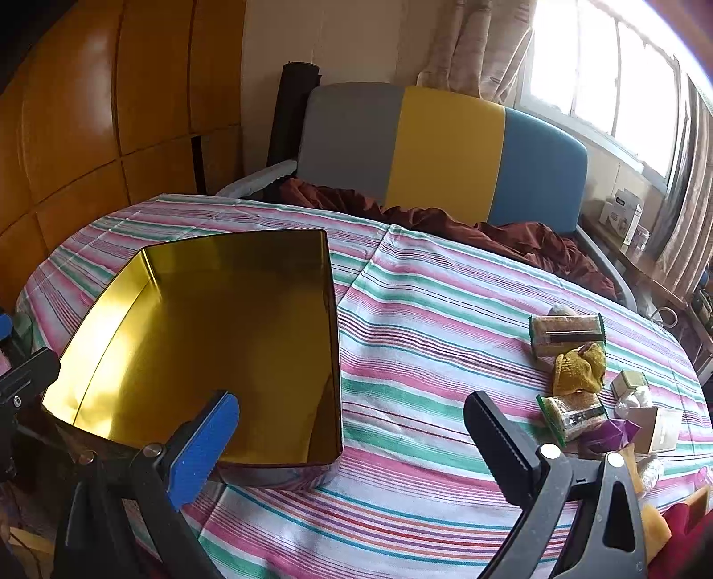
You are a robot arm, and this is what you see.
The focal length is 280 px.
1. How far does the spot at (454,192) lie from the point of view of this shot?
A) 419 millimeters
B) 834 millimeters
B) 834 millimeters
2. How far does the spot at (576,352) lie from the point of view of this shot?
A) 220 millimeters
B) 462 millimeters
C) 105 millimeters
A) 220 millimeters
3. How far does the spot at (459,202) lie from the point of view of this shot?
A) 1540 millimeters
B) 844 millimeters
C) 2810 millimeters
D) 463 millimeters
B) 844 millimeters
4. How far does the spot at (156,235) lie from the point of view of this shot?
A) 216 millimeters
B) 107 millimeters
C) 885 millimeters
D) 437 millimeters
D) 437 millimeters
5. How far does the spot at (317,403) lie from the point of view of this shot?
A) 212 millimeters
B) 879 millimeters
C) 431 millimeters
A) 212 millimeters
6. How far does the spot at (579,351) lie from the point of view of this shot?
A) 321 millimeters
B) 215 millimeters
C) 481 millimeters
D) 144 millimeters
B) 215 millimeters
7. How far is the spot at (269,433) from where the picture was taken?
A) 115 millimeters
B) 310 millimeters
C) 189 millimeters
C) 189 millimeters
